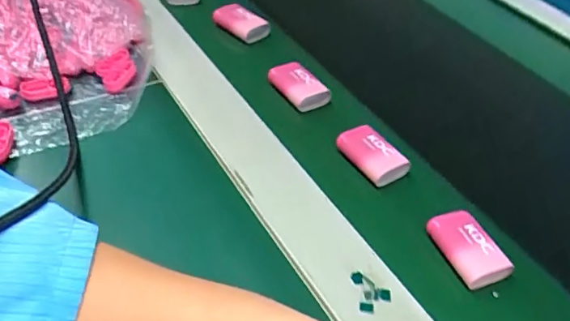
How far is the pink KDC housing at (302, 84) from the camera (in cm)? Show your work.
Edges: (278, 65), (321, 107)
True span ≈ 5.1 cm
Apparent span = √((321 - 278)² + (107 - 65)²) = 60 px
Focal length ≈ 510 px
Depth = focal length × true span / apparent span = 510 × 5.1 / 60 = 43.4 cm
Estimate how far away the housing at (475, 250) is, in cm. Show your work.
Edges: (442, 214), (495, 282)
True span ≈ 5.6 cm
Apparent span = √((495 - 442)² + (282 - 214)²) = 86 px
Depth = focal length × true span / apparent span = 510 × 5.6 / 86 = 33.2 cm
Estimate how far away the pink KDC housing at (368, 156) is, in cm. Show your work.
Edges: (348, 129), (399, 179)
True span ≈ 5.3 cm
Apparent span = √((399 - 348)² + (179 - 129)²) = 71 px
Depth = focal length × true span / apparent span = 510 × 5.3 / 71 = 38.1 cm
